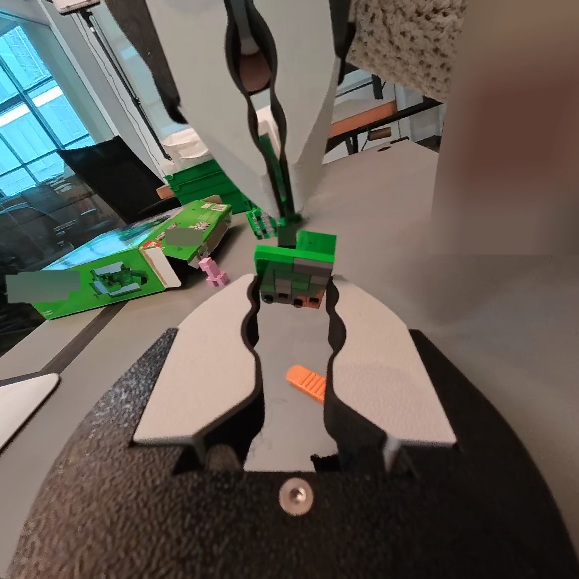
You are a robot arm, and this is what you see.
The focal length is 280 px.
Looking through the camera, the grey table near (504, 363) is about 166 millimeters away.
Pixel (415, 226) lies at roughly 347 millimeters from the camera.
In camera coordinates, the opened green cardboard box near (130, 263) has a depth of 420 millimeters.
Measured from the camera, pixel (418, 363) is 80 millimeters away.
